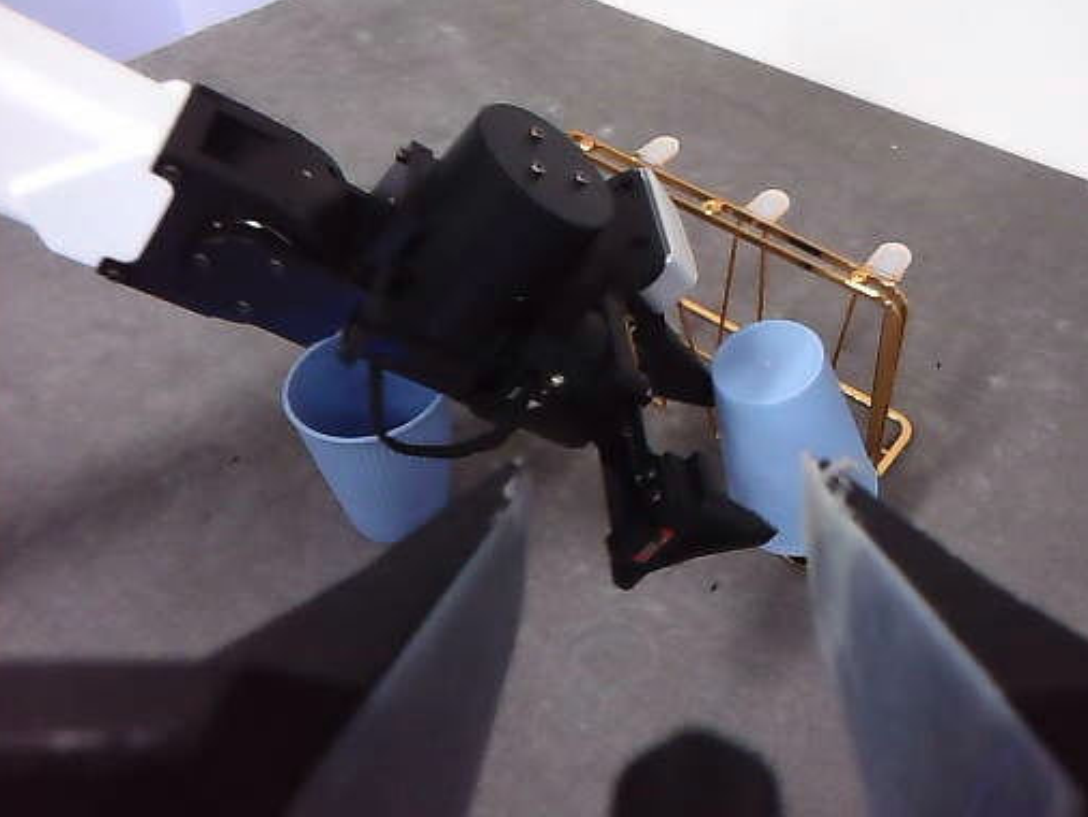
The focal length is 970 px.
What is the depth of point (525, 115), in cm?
34.1
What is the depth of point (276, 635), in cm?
8.3
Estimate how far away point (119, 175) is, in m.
0.31
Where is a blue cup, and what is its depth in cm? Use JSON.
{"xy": [779, 396], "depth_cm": 37.7}
